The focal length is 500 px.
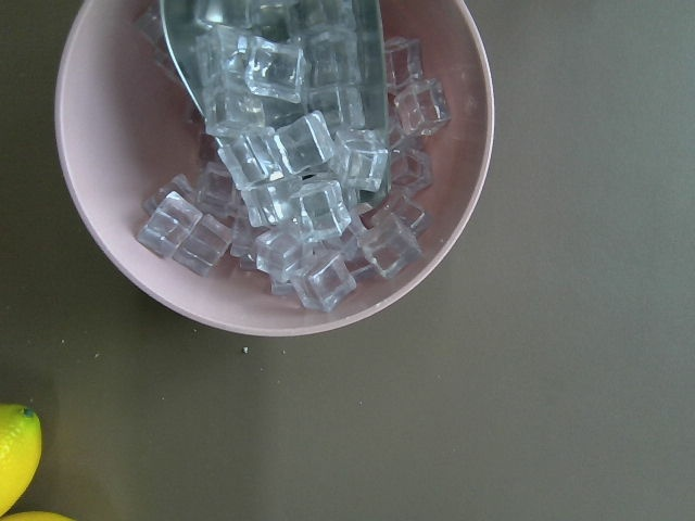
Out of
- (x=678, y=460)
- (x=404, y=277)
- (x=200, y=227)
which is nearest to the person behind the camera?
(x=404, y=277)

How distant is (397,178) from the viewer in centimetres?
27.8

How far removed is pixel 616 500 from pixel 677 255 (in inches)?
6.66

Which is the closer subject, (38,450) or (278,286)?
(278,286)

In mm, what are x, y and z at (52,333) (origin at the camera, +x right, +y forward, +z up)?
(-195, 330, -49)

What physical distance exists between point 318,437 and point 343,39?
0.800ft

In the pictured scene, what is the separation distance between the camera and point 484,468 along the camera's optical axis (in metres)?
0.336

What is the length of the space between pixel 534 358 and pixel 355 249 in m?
0.157

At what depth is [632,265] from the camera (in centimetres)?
32.7

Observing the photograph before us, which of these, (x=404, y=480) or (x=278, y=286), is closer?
(x=278, y=286)

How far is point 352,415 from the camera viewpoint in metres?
0.333

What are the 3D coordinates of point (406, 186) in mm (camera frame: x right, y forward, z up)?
(32, 281, 41)

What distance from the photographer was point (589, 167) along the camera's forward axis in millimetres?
323

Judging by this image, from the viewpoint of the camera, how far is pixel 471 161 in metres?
0.243

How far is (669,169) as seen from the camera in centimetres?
32.3

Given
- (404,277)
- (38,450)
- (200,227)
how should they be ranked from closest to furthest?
(404,277)
(200,227)
(38,450)

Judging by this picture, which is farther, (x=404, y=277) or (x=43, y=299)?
(x=43, y=299)

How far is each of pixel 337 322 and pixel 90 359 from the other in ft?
0.639

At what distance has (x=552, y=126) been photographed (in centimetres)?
32.1

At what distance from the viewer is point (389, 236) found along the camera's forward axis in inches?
9.97

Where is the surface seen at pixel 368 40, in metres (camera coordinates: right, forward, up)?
(0.009, 0.235, 0.102)

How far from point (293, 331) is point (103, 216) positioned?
10.7 cm

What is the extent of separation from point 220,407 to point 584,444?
0.243 m
